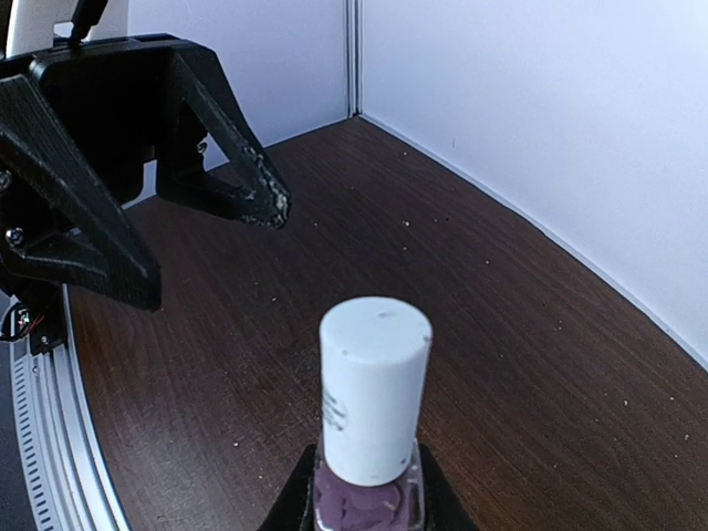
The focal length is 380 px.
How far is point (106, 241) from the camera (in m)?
0.07
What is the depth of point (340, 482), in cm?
6.0
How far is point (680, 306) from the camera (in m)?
0.42
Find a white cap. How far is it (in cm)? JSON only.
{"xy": [374, 337], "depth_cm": 5.0}
